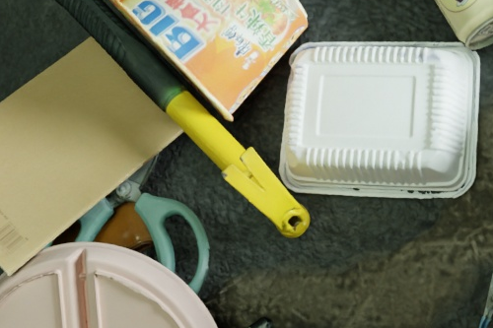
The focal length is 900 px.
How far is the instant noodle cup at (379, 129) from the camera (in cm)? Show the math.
Edges: (284, 118), (478, 118)
True span ≈ 16.5 cm
Span in pixels = 478 - 284 = 194 px
Distance = focal length × true span / span in pixels = 900 × 16.5 / 194 = 76.5 cm
